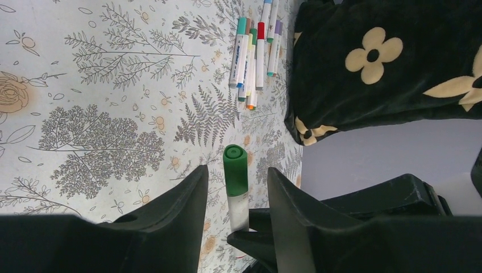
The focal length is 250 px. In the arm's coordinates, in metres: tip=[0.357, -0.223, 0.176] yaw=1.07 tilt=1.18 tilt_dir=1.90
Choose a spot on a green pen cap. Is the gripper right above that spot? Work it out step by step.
Green pen cap: at (253, 31)
Spot straight below the gripper: (93, 147)
Offset right in the image ≈ 0.283 m
Offset up in the image ≈ 0.179 m
Image right, in the arm's axes = (cos(yaw), sin(yaw)) = (cos(1.07), sin(1.07)) = (0.480, 0.877)
Image up, in the arm's axes = (-sin(yaw), cos(yaw)) = (-0.877, 0.480)
Move = offset right × image right + offset up × image up = 0.283 × (0.480, 0.877) + 0.179 × (-0.877, 0.480) = (-0.021, 0.334) m
New position = tip + move = (0.357, -0.223) + (-0.021, 0.334) = (0.336, 0.111) m
Distance to move = √((-0.021)² + 0.334²) = 0.335 m
Lined up (within 0.02 m)? 0.335 ≥ 0.02, so no
